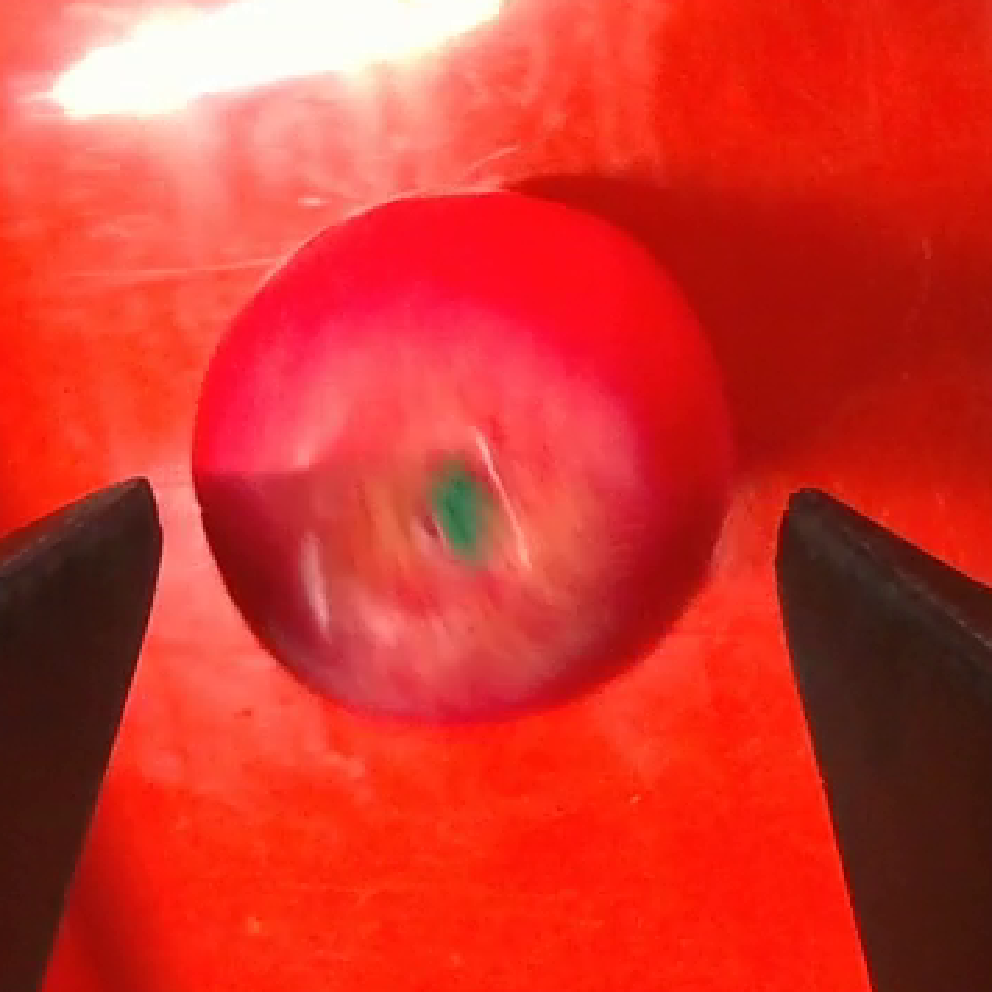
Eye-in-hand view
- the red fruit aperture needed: 7.1 centimetres
